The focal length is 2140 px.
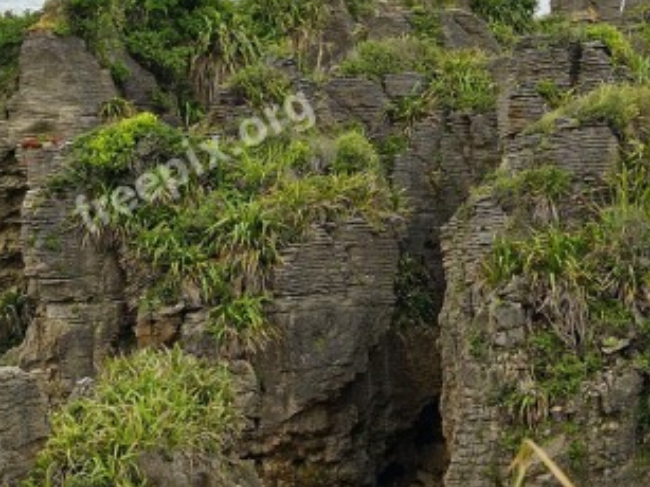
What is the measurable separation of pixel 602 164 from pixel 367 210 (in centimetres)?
343

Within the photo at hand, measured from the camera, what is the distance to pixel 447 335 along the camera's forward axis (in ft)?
95.0

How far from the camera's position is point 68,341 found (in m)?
30.1

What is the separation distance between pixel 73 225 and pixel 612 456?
8.18 m

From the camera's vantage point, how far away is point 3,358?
3153cm

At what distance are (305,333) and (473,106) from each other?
6109mm

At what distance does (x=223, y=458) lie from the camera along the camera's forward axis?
25.9 m

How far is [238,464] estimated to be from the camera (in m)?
26.3

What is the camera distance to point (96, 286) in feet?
99.2

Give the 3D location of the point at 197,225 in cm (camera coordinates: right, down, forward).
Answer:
(-179, -25, 3014)

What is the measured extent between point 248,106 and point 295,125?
2.77 ft

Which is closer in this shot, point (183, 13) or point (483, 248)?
point (483, 248)

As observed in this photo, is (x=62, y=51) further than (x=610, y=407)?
Yes

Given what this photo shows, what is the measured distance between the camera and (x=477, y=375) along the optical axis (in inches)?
1120

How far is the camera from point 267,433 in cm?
2993

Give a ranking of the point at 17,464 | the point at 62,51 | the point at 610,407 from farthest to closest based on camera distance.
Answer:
the point at 62,51, the point at 610,407, the point at 17,464

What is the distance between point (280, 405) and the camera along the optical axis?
2977 centimetres

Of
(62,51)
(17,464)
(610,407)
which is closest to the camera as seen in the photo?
(17,464)

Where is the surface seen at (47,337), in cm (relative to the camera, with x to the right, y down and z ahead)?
(-393, 134, 3021)

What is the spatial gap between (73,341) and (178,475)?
593cm

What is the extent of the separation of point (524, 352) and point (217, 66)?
9.64 metres

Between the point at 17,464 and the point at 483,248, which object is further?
the point at 483,248

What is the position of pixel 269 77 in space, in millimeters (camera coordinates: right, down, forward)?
(-876, -2646, 33998)
